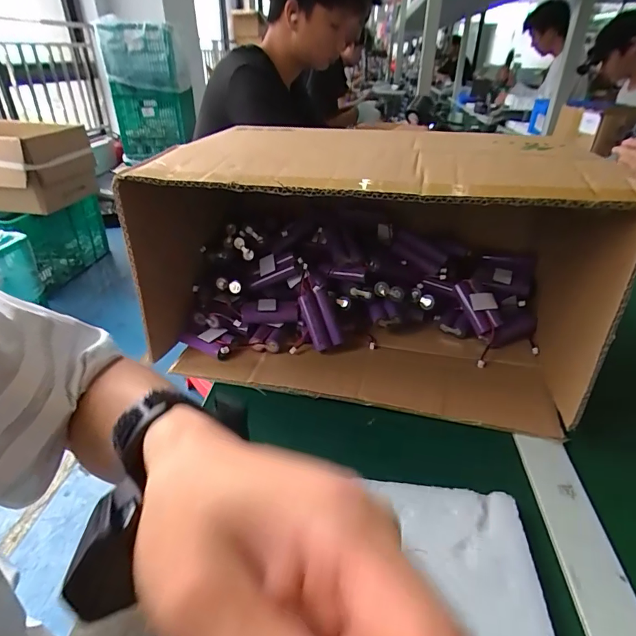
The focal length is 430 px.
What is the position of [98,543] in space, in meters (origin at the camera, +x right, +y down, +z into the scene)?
(-0.086, 0.089, 0.168)

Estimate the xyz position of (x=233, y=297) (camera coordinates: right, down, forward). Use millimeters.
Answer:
(-103, -26, 522)

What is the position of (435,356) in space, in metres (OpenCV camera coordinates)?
(0.136, 0.045, 0.493)

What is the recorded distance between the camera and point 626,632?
26.2 centimetres

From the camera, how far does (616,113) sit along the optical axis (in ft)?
4.02

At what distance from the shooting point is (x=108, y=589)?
0.17m

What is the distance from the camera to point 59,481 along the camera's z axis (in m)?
1.19

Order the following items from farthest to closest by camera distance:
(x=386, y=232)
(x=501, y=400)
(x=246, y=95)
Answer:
(x=246, y=95) → (x=386, y=232) → (x=501, y=400)

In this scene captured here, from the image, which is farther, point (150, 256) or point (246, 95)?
point (246, 95)

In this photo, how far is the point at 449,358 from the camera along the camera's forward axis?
0.49m

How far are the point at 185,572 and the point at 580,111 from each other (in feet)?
4.96

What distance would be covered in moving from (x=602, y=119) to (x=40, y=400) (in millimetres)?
1516

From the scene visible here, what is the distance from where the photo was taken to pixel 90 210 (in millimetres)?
2404

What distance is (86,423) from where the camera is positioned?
0.911 feet

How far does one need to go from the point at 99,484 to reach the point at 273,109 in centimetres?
110.7

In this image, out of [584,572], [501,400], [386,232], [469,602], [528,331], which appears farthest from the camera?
[386,232]

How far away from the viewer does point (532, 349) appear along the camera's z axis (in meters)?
0.49

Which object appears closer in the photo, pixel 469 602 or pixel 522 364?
pixel 469 602

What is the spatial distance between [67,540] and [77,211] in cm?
184.4

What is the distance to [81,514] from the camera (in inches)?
44.42

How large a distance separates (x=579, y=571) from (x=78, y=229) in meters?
2.66

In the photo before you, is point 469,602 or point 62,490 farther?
point 62,490

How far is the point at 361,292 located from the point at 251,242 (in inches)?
6.09
